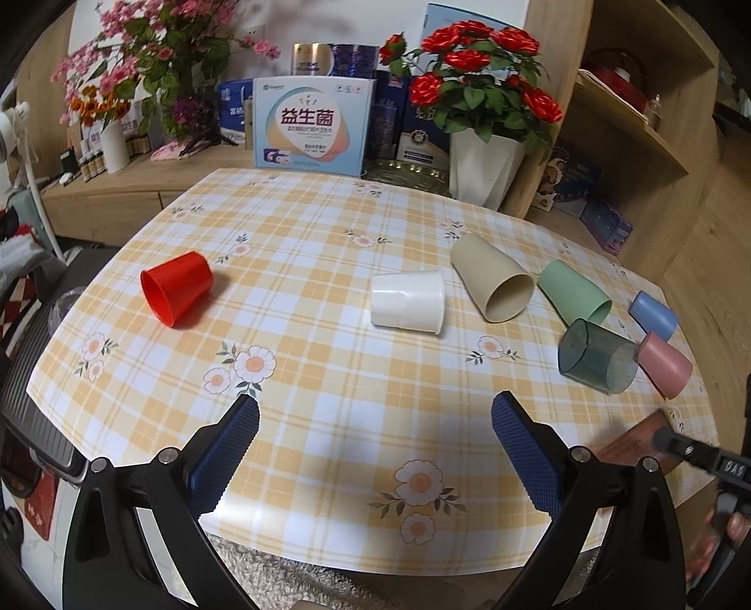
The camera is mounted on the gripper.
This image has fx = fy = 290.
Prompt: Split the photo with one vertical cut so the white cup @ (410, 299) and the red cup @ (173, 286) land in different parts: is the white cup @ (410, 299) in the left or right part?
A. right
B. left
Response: A. right

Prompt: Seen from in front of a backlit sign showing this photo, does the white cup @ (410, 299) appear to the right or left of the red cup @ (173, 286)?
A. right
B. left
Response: A. right

